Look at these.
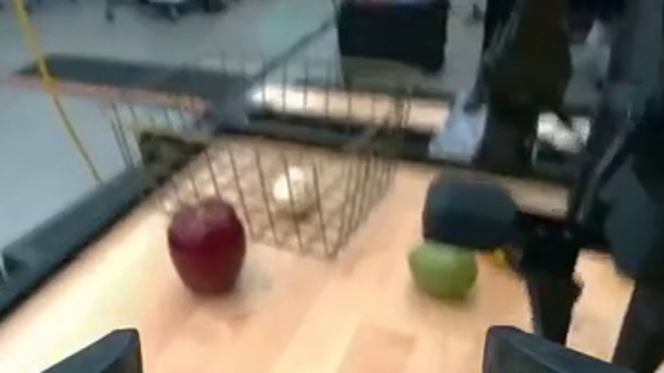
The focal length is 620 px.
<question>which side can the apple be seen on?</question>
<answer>Left.</answer>
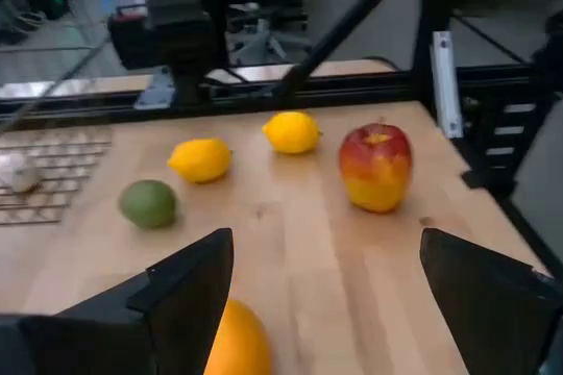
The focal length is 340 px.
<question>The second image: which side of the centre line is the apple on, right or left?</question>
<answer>Right.</answer>
